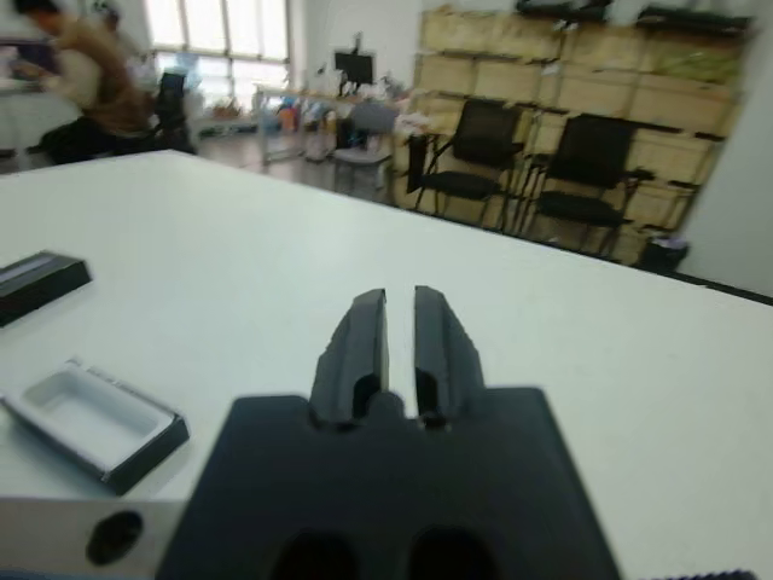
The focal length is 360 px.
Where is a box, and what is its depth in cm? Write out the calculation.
Position in the image: (91, 423)
Edges: (67, 453), (121, 382)
Size in the image = sqrt((121 - 67)**2 + (453 - 382)**2) = 89 px
Real size ~ 5.2 cm
Depth = focal length * real size / size in the image = 360 * 5.2 / 89 = 21.0 cm
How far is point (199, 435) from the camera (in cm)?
23.3
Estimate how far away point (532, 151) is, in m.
2.784
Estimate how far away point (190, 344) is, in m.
0.305
